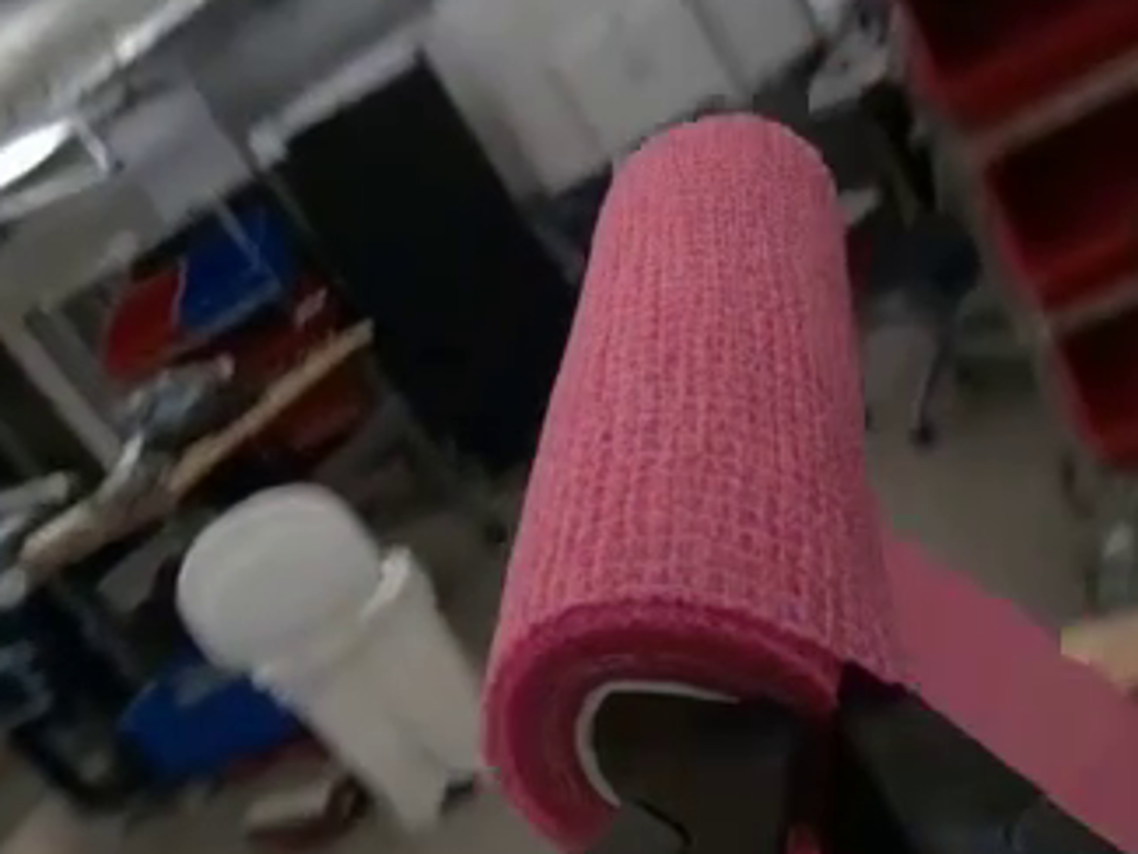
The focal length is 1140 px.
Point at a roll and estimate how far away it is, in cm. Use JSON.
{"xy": [691, 582], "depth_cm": 9.4}
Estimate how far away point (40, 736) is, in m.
3.80
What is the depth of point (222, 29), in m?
5.19
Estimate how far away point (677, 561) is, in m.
0.10
